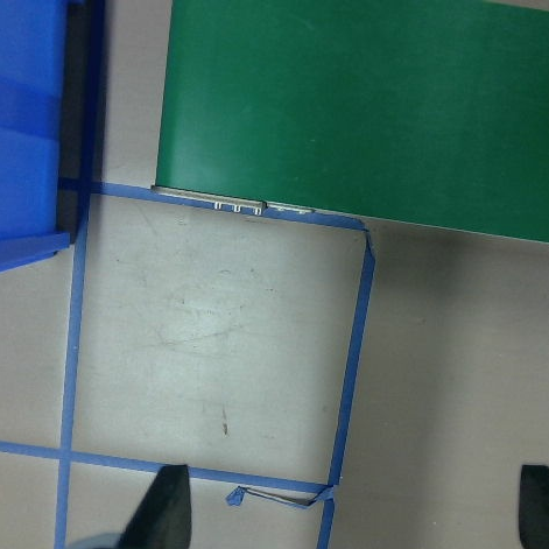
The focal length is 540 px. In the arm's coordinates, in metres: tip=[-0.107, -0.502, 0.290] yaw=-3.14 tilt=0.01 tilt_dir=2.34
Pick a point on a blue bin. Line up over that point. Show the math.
Blue bin: at (5, 63)
Spot straight below the gripper: (332, 306)
Gap right in the image ≈ -0.208 m
Gap up in the image ≈ 0.176 m
Image right, in the arm's axes = (cos(yaw), sin(yaw)) = (cos(-3.14), sin(-3.14)) = (-1.000, -0.002)
Image up, in the arm's axes = (-sin(yaw), cos(yaw)) = (0.002, -1.000)
Move = gap right × image right + gap up × image up = -0.208 × (-1.000, -0.002) + 0.176 × (0.002, -1.000) = (0.208, -0.176) m
Goal = tip + move = (-0.107, -0.502) + (0.208, -0.176) = (0.101, -0.678) m
Length of the move = √(0.208² + (-0.176)²) = 0.272 m
Lined up before the move (within 0.02 m)? 0.272 ≥ 0.02, so no
